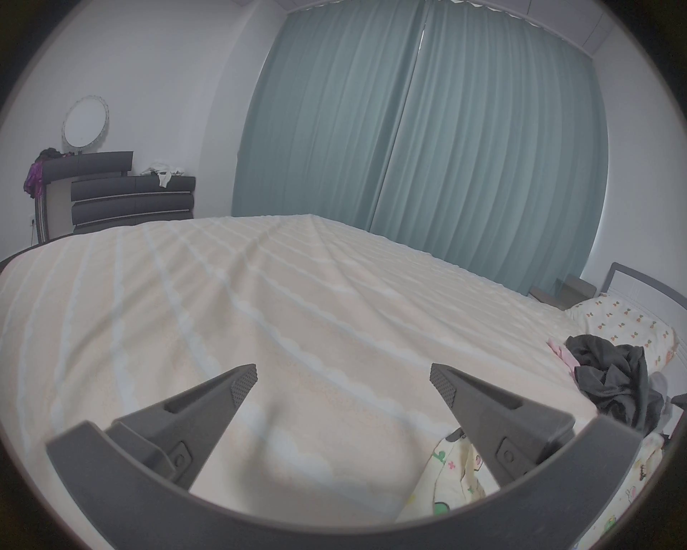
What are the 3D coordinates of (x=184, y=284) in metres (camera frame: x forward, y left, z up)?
(0.213, 0.223, -0.014)

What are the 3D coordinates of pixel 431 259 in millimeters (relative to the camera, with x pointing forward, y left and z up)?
(824, -421, 69)

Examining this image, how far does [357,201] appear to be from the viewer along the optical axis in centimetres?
131.2

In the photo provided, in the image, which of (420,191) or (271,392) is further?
(420,191)

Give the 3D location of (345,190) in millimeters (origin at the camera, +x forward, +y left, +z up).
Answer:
(1326, -28, 634)

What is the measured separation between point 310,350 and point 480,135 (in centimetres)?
150.9

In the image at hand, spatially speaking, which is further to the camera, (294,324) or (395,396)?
(294,324)

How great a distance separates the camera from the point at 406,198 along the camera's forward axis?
1.172 m

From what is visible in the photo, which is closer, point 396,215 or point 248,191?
point 396,215

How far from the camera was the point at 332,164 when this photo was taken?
1.312 m

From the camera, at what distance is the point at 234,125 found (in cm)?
146.0

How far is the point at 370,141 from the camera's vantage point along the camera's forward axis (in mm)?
1149

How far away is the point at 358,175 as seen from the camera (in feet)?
4.124

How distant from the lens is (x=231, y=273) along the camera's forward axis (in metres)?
0.273

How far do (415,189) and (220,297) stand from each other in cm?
127.6

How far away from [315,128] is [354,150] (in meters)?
0.436

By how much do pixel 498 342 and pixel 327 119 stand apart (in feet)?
5.660

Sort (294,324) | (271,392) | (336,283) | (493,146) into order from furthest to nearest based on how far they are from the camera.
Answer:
(493,146)
(336,283)
(294,324)
(271,392)

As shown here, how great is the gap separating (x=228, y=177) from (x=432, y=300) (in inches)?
88.97

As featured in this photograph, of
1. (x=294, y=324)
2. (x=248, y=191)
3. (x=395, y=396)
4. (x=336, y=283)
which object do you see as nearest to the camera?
(x=395, y=396)

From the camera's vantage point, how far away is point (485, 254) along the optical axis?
104.9cm

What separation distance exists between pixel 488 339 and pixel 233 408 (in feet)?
1.289

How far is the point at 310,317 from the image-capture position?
236mm
